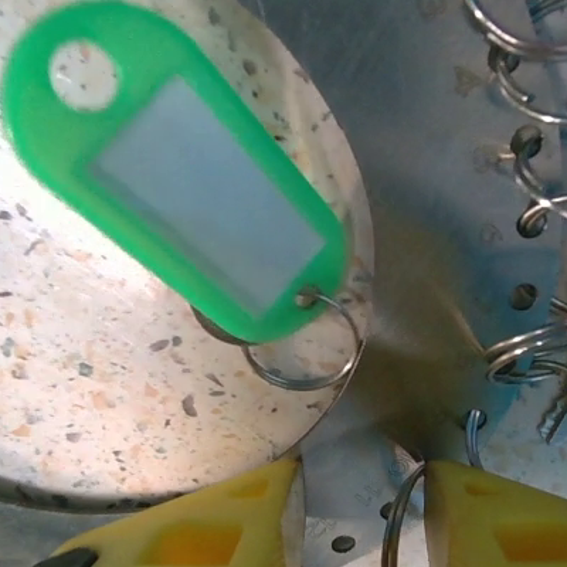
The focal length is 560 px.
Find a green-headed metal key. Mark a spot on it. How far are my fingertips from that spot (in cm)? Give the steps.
Where the fingertips would meet: pixel (364, 489), depth ≈ 9.3 cm
Green-headed metal key: pixel (173, 170), depth ≈ 7.0 cm
Ahead = object depth - fingertip depth = 7.0 - 9.3 = -2.3 cm
Right of the fingertips ≈ -2.5 cm
Down from the fingertips ≈ -4.9 cm
Distance = √(ahead² + right² + down²) = √((-2.3)² + (-2.5)² + (-4.9)²) = 6.0 cm
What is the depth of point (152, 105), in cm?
6.8
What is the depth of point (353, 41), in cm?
7.1
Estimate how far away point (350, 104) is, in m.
0.07
